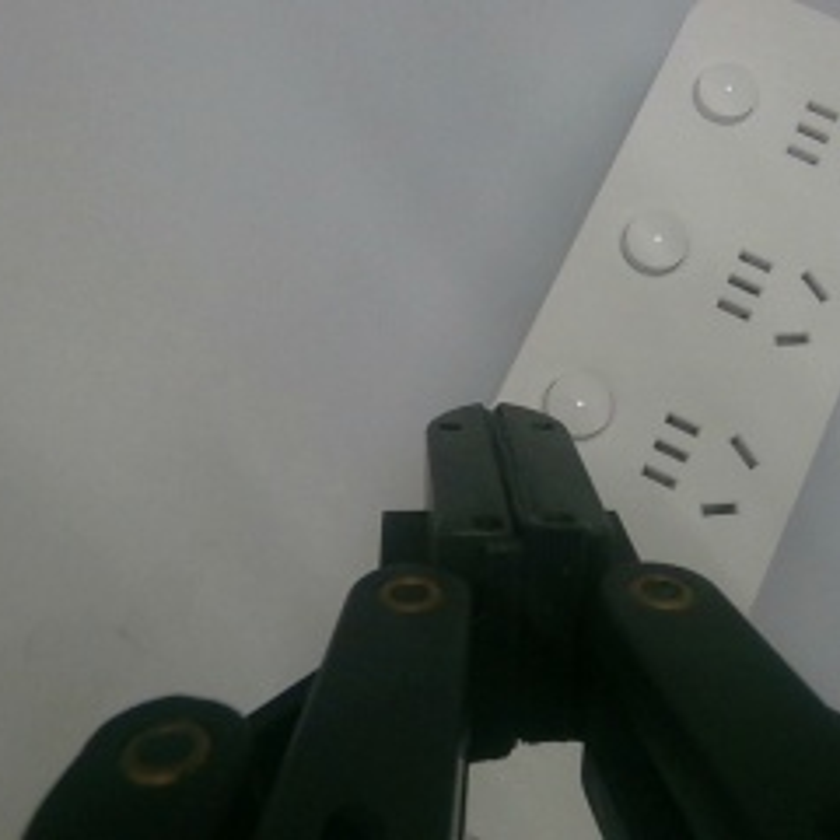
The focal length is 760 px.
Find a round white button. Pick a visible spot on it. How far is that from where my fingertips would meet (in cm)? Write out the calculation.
Where the fingertips would meet: at (468, 463), depth ≈ 11.2 cm
Round white button: at (726, 96), depth ≈ 17.9 cm
Ahead = object depth - fingertip depth = 17.9 - 11.2 = 6.7 cm
Right of the fingertips ≈ 6.6 cm
Down from the fingertips ≈ -8.3 cm
Straight-line distance = sqrt(ahead^2 + right^2 + down^2) = sqrt(6.7^2 + 6.6^2 + (-8.3)^2) = 12.5 cm
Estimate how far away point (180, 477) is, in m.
0.195
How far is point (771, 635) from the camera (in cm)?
19.0
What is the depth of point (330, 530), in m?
0.193
